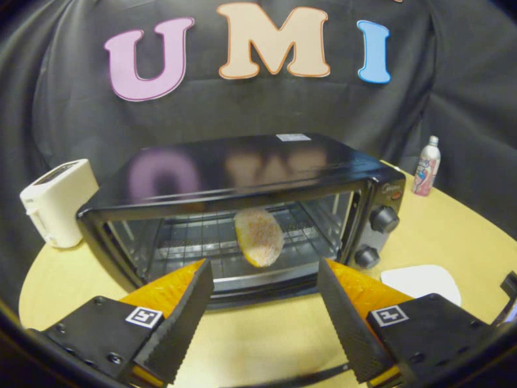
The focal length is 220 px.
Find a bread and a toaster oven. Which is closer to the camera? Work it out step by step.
Bread: pixel (258, 236), depth ≈ 22.0 cm
Toaster oven: pixel (240, 198), depth ≈ 16.4 cm
Comparison: 16.4 < 22.0
Closer to the camera: toaster oven
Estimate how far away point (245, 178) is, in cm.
19.2
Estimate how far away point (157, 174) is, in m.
0.20
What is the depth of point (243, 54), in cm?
53.0
